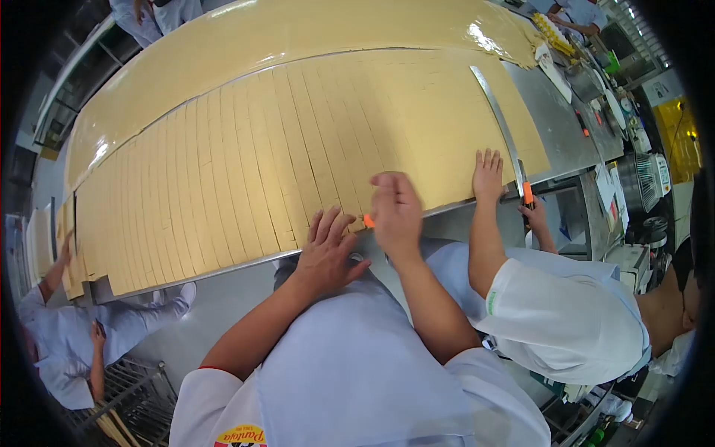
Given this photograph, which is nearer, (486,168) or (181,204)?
(181,204)

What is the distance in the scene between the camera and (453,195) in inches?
20.67

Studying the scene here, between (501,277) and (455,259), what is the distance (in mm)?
285

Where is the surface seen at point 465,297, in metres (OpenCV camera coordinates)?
(0.245, 0.165, 0.473)

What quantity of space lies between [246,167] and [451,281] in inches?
21.63

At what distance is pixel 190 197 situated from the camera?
44.7cm

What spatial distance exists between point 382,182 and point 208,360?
0.40 metres

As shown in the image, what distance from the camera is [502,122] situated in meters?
0.56

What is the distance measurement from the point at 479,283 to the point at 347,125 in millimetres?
431

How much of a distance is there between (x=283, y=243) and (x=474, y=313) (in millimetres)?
447

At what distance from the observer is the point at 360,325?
34.1 cm

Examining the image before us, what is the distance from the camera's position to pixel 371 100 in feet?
1.68

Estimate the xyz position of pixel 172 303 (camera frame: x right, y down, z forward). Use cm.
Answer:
(-121.0, 51.0, 106.7)

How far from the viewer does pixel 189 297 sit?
1289 millimetres

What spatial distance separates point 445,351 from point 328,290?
0.24 metres

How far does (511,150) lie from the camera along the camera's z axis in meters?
0.55

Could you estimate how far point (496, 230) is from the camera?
389mm

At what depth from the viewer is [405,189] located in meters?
0.32

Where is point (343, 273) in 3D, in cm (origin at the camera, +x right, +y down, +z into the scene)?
(-2.9, 9.0, 42.4)
